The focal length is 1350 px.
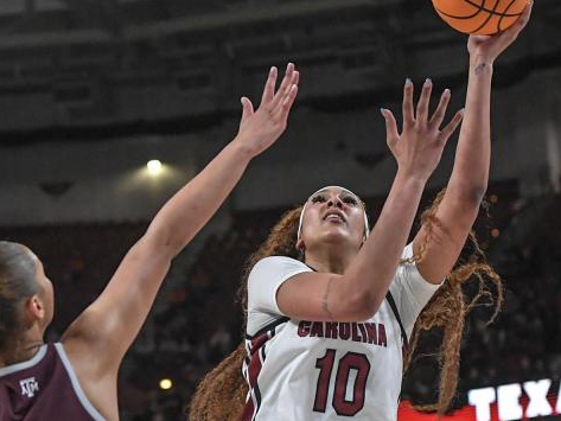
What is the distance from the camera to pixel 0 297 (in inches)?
136

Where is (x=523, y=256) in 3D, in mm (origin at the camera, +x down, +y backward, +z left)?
(890, -26160, -4620)

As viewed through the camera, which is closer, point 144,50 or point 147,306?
point 147,306

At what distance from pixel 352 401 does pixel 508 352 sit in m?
19.8

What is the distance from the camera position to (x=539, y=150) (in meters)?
29.0

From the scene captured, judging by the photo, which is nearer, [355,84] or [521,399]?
[521,399]

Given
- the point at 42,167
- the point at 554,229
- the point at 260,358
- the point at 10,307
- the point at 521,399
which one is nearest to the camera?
the point at 10,307

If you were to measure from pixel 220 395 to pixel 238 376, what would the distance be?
0.10 meters

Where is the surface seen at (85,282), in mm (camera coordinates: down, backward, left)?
(1567, -29186, 4223)

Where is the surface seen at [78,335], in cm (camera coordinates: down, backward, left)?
(32, -350, 53)

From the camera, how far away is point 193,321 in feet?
91.4

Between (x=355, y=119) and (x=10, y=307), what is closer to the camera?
(x=10, y=307)

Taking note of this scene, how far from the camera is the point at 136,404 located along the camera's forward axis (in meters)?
26.4

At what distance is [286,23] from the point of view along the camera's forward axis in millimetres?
27600

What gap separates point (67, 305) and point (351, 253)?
2392 cm

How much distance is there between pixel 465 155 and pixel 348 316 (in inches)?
30.7

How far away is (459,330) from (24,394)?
2.18 meters

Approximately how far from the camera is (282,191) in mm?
31002

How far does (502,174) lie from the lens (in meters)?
29.4

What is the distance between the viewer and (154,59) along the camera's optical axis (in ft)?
93.6

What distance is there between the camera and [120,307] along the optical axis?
354 cm

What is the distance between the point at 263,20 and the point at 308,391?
22.7 m

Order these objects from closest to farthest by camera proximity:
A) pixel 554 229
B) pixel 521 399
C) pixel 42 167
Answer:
pixel 521 399, pixel 554 229, pixel 42 167
